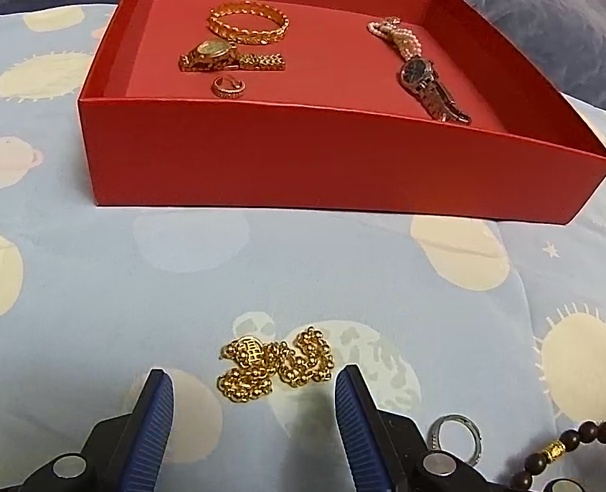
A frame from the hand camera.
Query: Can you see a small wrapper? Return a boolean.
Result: false
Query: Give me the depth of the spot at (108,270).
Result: 142 millimeters
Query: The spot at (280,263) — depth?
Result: 161 millimeters
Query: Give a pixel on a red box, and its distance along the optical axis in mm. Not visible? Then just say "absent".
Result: (325,176), 167 millimeters
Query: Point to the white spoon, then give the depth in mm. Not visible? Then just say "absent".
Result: absent
